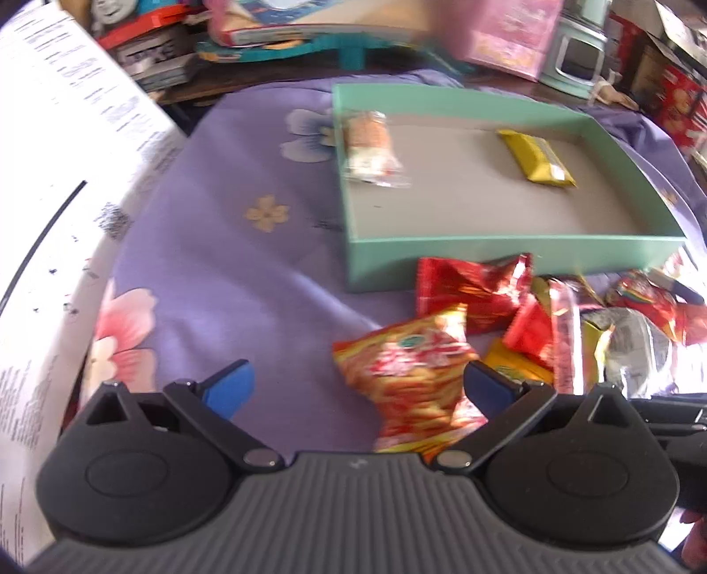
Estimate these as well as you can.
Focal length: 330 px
Of pixel (165, 159) and the purple floral cloth near (211, 273), the more remote from the camera is pixel (165, 159).
Straight-line distance, the purple floral cloth near (211, 273) to the orange-red cat-print snack bag near (411, 379): 0.173 metres.
Along the camera's viewing axis, the orange-red cat-print snack bag near (411, 379) is 0.173 metres out.
The picture puts pixel (563, 363) at a depth of 0.181 metres.
Out of pixel (168, 122) and pixel (508, 321), closest to the camera is pixel (508, 321).
